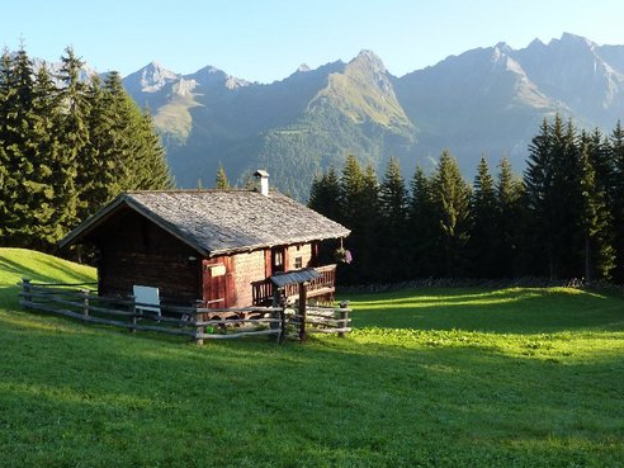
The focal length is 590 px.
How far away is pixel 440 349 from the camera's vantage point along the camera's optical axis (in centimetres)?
2445

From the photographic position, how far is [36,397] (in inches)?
499

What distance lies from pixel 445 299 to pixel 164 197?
98.6 feet

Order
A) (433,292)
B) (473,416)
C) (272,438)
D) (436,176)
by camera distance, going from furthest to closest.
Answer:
1. (436,176)
2. (433,292)
3. (473,416)
4. (272,438)

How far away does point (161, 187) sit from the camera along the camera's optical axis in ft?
247

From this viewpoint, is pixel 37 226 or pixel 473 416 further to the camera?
pixel 37 226

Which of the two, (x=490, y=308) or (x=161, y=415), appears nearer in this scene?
(x=161, y=415)

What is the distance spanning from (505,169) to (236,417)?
6224 cm

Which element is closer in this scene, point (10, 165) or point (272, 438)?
point (272, 438)

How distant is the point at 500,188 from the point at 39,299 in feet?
178

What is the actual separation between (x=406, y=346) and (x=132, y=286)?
1340cm

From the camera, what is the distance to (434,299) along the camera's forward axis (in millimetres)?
51435

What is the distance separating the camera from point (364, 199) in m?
72.5

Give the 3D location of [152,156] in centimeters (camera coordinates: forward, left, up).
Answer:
(7493, 2003, 973)

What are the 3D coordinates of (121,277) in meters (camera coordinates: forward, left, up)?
(29.16, 9.36, -2.12)

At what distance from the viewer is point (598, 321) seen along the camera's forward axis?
3960cm

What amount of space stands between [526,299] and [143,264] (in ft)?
110

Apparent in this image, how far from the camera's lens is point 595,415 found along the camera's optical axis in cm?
1525

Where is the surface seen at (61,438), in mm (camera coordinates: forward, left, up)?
(10498, 4431, -3614)

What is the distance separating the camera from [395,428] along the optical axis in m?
12.6

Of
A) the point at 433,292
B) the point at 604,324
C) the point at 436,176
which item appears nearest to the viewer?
the point at 604,324

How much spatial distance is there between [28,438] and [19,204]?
4644cm

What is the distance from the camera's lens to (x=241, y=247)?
1037 inches
